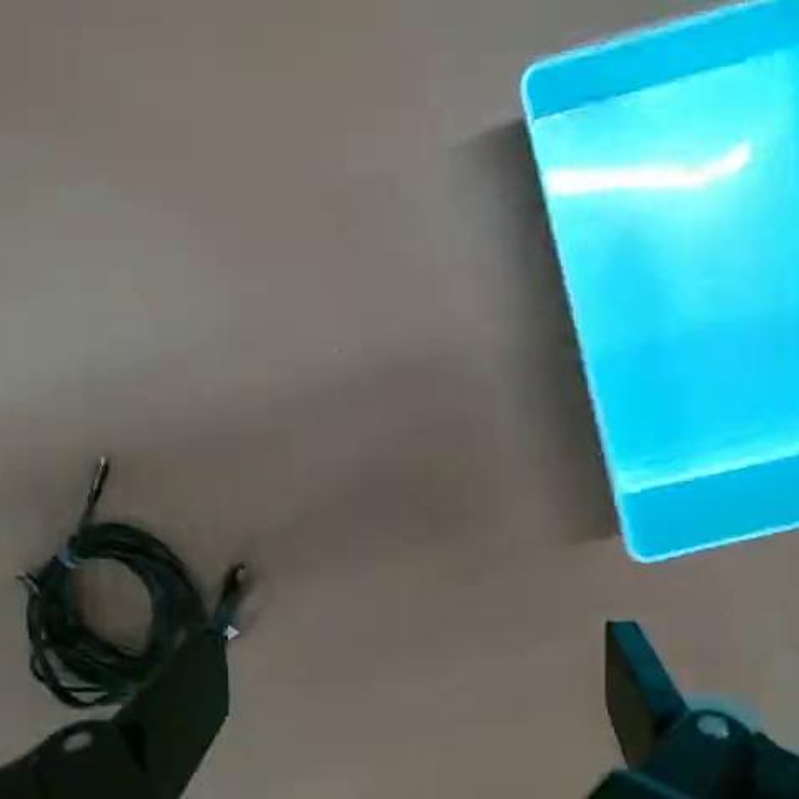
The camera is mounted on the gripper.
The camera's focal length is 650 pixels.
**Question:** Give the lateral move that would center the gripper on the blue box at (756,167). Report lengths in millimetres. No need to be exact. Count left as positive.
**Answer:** -226

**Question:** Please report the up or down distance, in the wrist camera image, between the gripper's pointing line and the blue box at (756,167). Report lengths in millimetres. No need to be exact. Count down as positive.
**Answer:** -189

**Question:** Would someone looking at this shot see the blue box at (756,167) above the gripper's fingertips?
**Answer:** yes

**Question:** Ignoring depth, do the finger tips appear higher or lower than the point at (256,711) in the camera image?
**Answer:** higher

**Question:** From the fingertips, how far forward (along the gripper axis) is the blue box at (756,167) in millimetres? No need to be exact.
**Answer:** 336

